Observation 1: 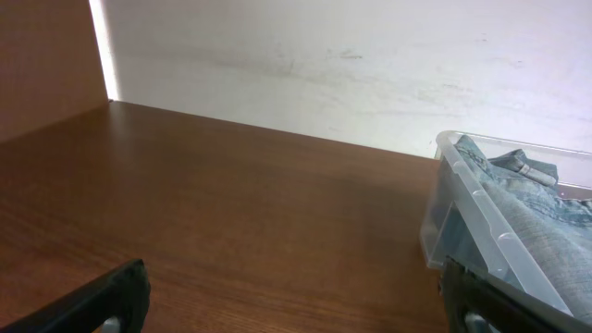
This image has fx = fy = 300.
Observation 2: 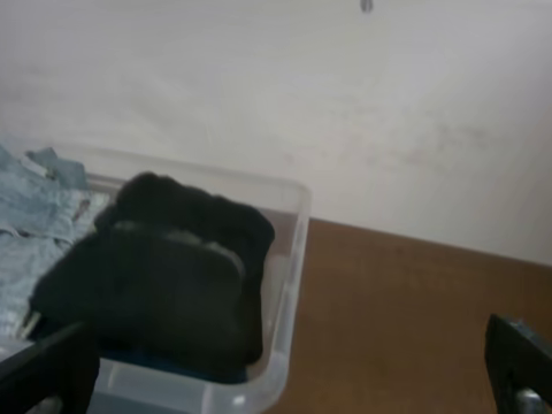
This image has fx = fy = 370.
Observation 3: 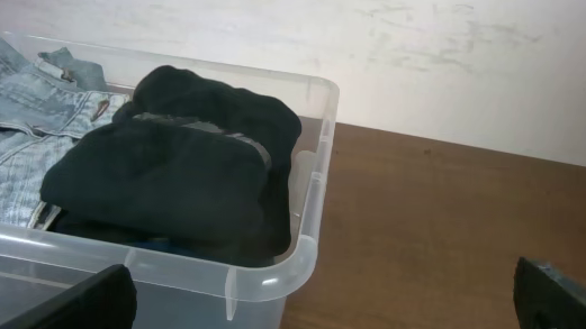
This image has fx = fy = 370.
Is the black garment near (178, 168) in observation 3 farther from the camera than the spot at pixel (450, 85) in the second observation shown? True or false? False
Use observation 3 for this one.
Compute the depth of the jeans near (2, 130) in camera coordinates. Roughly 11.0 in
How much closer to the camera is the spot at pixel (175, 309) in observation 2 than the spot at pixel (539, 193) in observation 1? 3.6 in
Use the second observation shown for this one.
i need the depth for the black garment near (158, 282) Roughly 8.4 in
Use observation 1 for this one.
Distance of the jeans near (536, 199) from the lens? Roughly 11.4 in
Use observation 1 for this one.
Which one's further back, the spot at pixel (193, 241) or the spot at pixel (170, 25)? The spot at pixel (170, 25)
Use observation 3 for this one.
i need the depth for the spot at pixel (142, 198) Roughly 7.3 in
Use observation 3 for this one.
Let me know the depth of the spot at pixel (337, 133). Roughly 23.3 in
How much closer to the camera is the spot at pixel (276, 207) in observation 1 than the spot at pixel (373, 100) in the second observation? 6.3 in
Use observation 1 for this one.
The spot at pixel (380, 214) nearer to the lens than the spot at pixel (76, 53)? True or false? True
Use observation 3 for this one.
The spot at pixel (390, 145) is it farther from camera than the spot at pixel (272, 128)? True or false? True
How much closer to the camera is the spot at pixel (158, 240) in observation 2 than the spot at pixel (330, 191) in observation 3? 8.1 in
